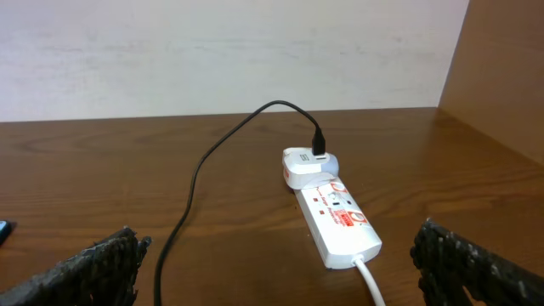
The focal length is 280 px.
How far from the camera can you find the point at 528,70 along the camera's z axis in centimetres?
48.9

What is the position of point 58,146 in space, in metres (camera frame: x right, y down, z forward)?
(-0.372, -0.009, 0.482)

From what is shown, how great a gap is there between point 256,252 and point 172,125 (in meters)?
0.362

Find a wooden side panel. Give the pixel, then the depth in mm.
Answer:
(501,68), 534 mm

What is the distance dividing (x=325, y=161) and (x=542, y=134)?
421 mm

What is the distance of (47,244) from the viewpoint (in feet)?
0.986

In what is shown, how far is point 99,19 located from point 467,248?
23.99 inches

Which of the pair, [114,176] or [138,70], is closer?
[114,176]

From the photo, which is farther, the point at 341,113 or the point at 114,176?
the point at 341,113

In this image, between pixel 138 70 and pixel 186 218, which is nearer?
pixel 186 218

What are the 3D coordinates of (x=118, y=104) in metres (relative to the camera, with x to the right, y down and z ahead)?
(-0.313, -0.099, 0.570)

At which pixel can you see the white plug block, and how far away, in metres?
[306,166], 0.347 metres

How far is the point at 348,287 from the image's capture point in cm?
26.8

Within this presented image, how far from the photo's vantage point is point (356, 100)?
66.5cm

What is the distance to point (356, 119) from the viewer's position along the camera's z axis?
2.046 feet

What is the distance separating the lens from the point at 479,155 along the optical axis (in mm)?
504

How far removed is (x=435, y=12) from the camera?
23.20 inches

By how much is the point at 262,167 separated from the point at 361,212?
0.171 meters

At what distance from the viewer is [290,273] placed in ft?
0.918

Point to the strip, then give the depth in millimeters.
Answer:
(342, 227), 302 millimeters
